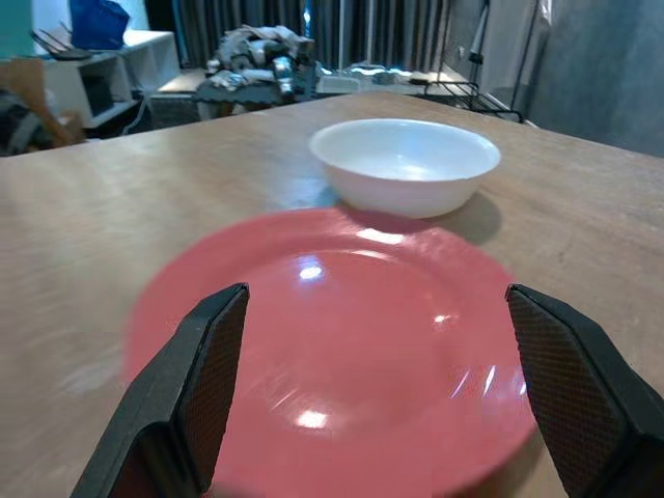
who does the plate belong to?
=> i can't tell who owns the plate from a photo.
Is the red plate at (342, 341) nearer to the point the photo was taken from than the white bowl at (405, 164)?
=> yes
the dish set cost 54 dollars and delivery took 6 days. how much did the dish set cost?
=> 54 dollars
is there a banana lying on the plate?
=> no, there's no banana on the plate.
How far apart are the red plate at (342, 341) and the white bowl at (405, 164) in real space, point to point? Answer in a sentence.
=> It comes to 0.246 metres.
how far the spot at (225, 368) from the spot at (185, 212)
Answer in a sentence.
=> I get 0.279 metres.
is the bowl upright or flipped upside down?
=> it's sitting upright.
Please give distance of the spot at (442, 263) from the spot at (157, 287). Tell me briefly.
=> Best guess: 0.168 metres.
